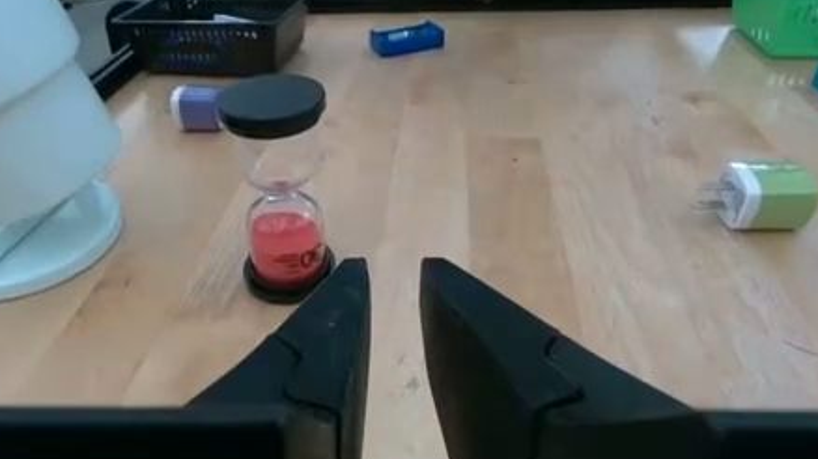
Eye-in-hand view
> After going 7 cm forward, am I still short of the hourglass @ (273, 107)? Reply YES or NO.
YES
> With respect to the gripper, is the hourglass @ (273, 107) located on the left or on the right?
left
